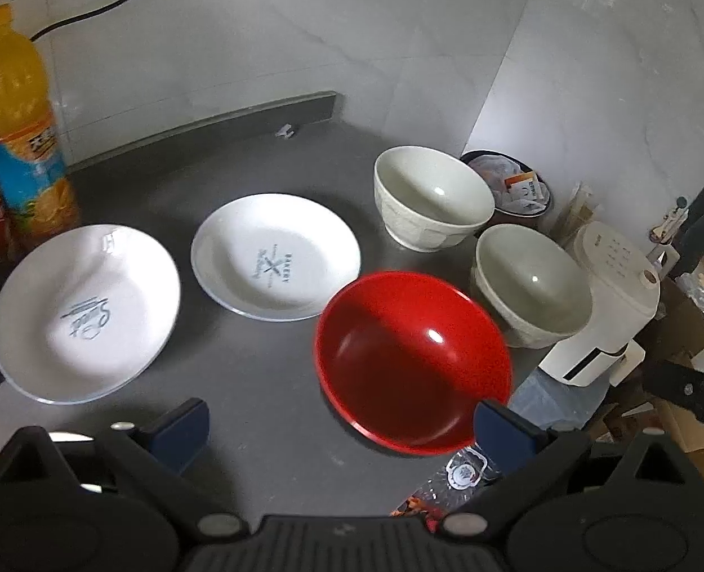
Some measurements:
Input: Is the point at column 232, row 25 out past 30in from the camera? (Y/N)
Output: N
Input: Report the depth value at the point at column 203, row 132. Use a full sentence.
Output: From the viewpoint of this photo, the point at column 203, row 132 is 51.9cm away.
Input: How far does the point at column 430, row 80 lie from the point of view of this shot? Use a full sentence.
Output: The estimated depth of the point at column 430, row 80 from the camera is 79.1cm.
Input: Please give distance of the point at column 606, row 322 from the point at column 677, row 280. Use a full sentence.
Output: The distance separating the point at column 606, row 322 and the point at column 677, row 280 is roughly 103.4cm.
